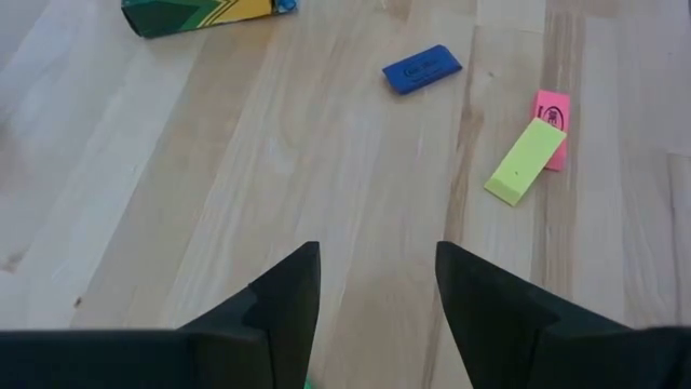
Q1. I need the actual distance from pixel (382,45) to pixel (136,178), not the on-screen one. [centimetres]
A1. About 17.8 centimetres.

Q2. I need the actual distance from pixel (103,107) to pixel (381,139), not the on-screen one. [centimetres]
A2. About 18.5 centimetres.

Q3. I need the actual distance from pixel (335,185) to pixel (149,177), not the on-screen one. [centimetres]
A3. About 11.2 centimetres.

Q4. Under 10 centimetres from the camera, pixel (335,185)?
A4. No.

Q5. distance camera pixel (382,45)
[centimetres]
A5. About 23.5 centimetres.

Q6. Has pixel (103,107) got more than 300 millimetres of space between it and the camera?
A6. No.

